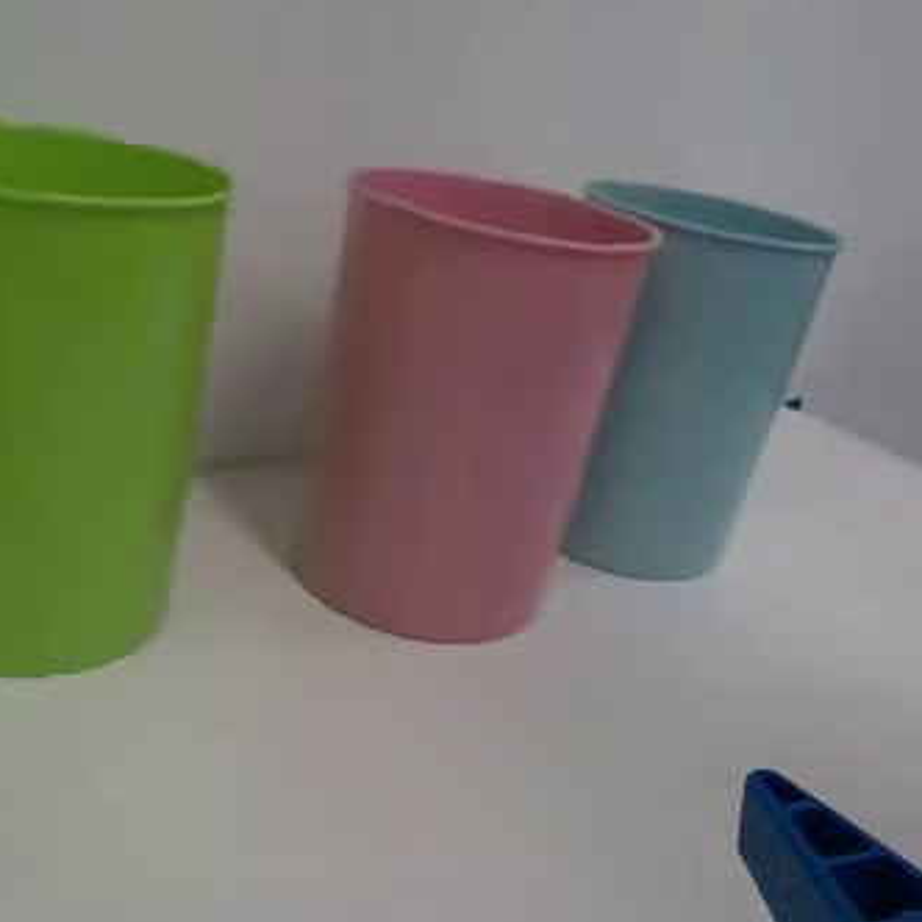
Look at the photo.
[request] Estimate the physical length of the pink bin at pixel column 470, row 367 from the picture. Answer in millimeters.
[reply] About 268 millimeters
